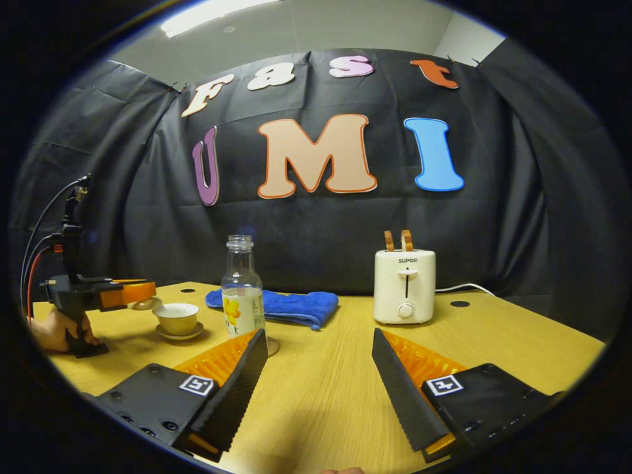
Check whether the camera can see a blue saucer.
No
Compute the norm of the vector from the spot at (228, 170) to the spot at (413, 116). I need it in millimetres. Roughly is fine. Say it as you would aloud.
Six hundred ninety-two millimetres
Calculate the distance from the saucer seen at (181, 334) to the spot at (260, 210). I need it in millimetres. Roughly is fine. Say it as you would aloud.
Four hundred ninety-seven millimetres
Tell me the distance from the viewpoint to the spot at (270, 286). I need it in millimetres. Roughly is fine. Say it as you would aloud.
Six hundred ninety-seven millimetres
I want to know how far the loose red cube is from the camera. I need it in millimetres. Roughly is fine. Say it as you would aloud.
Not in this picture
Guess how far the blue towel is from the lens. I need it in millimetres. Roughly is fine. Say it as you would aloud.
Four hundred thirty-seven millimetres
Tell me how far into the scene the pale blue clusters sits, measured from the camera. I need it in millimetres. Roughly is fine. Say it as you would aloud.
No pale blue clusters in view
